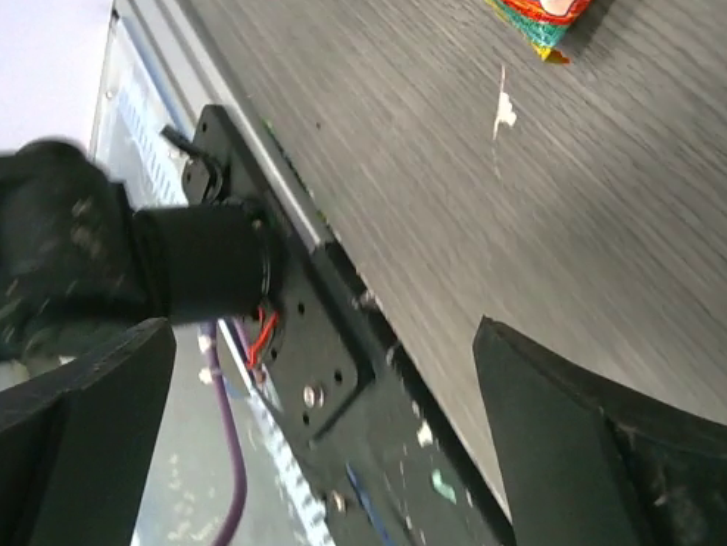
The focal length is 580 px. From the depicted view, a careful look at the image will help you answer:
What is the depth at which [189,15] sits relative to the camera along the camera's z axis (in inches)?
14.83

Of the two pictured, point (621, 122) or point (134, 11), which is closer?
point (621, 122)

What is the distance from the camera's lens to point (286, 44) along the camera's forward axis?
0.291m

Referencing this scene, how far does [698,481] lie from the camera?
6.3 centimetres

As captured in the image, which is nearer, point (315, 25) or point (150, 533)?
point (315, 25)

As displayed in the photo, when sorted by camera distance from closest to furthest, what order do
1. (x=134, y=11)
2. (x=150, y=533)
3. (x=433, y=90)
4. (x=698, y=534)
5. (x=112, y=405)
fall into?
1. (x=698, y=534)
2. (x=112, y=405)
3. (x=433, y=90)
4. (x=134, y=11)
5. (x=150, y=533)

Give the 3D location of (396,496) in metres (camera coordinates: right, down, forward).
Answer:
(0.014, 0.099, 0.258)

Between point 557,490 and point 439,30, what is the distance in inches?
6.67

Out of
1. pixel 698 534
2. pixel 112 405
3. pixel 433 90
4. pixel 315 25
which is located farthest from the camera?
pixel 315 25

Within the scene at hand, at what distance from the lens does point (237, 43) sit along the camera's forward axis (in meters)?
0.328

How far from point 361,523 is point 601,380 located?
8.13 inches

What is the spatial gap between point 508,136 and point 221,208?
0.159 metres

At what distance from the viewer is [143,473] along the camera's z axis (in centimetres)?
12.6

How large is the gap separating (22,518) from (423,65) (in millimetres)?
197

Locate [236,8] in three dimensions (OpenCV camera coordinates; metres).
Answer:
(-0.073, -0.153, 0.325)

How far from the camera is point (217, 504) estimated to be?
0.413 meters

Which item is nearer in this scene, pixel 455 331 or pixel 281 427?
pixel 455 331

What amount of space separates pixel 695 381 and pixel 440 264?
9.5 cm

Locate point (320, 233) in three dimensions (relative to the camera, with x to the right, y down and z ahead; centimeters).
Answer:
(-2.2, -2.0, 28.5)

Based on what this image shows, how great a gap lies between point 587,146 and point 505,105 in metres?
0.034

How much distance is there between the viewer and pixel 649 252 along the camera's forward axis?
6.47 inches

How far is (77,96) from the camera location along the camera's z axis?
0.524 meters

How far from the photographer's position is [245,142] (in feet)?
1.084
